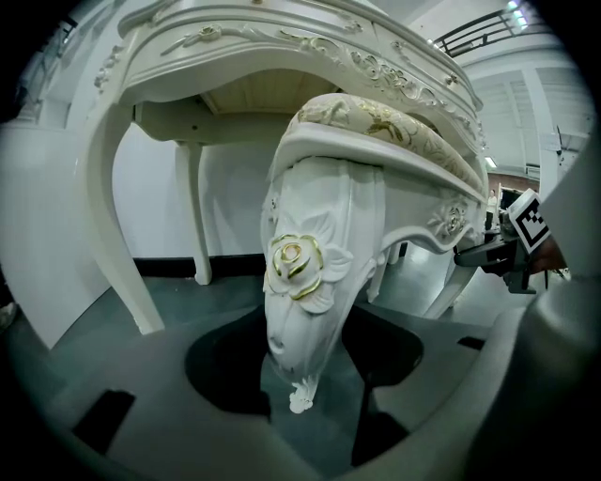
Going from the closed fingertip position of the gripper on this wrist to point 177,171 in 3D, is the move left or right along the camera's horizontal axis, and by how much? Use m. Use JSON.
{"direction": "left", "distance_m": 0.417}

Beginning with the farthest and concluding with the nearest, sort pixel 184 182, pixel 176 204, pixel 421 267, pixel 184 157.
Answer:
pixel 421 267, pixel 176 204, pixel 184 182, pixel 184 157

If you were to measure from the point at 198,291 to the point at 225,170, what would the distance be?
50.1 centimetres

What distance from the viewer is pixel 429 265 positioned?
0.672m

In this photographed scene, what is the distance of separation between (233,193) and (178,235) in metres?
0.319

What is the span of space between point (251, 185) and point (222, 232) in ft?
0.766

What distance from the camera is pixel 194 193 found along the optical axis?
16.27 inches

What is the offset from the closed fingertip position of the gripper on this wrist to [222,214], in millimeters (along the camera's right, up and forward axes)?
(-333, 152, 421)

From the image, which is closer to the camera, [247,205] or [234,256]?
[247,205]

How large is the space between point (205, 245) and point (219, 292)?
0.640ft

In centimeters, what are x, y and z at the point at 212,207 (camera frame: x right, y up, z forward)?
(-36.0, 12.8, 51.2)

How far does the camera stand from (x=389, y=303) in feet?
1.517

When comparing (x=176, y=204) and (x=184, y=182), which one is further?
(x=176, y=204)

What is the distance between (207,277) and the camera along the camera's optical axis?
52.2 centimetres

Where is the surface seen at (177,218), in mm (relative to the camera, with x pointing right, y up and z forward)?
(-533, 87, 488)

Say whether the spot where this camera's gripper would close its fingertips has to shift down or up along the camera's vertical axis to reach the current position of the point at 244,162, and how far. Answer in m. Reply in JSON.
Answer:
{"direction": "up", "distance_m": 0.345}

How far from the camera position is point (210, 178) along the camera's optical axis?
1.547 feet

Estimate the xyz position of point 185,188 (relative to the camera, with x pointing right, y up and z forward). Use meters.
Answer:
(-0.386, 0.168, 0.379)

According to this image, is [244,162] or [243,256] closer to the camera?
[244,162]

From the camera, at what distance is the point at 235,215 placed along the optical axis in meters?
0.543

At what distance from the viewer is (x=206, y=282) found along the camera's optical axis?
1.733 feet

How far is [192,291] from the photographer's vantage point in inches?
19.04

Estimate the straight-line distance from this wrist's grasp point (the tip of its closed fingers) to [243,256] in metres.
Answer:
0.568

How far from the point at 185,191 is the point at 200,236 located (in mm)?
168

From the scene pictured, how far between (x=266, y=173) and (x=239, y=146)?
147 mm

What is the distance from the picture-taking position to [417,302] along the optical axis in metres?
0.446

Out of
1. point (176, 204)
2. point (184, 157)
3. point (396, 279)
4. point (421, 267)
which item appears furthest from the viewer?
point (421, 267)
